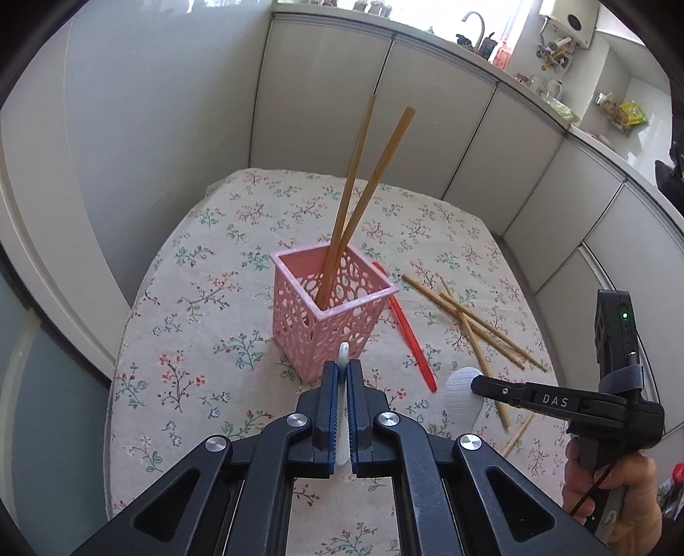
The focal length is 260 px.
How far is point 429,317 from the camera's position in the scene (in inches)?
13.63

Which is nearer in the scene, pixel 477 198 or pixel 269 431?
pixel 269 431

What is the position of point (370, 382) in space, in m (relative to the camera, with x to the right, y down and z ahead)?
(0.028, 0.085, 0.262)

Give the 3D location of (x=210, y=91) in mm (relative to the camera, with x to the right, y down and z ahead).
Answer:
(-306, -483, 406)

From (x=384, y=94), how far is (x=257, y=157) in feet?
1.757

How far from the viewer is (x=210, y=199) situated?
36.4 centimetres

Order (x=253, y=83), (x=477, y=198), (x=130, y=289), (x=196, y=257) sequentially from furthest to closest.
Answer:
(x=477, y=198), (x=253, y=83), (x=130, y=289), (x=196, y=257)

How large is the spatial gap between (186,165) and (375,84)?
65.5 centimetres

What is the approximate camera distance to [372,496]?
191mm

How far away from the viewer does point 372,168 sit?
92.1 centimetres

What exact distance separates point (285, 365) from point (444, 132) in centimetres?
96.2

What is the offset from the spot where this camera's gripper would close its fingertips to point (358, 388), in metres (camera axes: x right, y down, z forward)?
(0.006, -0.001, -0.032)

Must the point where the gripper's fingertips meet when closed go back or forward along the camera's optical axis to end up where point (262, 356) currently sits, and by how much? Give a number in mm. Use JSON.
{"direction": "forward", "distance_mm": 119}

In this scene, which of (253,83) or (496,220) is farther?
(496,220)

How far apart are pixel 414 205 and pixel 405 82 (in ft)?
1.812

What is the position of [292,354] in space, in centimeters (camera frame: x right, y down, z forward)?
(-4.7, 5.1, 23.9)

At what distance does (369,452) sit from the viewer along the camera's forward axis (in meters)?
0.069

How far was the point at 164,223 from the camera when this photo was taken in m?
0.431

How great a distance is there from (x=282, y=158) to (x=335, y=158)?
0.206 m

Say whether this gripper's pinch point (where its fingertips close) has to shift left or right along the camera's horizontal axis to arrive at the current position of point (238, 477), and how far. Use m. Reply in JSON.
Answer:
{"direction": "left", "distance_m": 0.032}

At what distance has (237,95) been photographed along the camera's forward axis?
1.807ft

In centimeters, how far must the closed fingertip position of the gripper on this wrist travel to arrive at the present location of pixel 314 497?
14.6

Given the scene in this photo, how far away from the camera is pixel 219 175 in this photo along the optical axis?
0.662 meters

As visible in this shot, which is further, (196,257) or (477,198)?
(477,198)

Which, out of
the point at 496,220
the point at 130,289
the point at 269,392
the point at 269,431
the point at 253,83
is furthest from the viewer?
the point at 496,220

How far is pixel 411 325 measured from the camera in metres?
0.328

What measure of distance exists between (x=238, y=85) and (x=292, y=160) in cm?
39.6
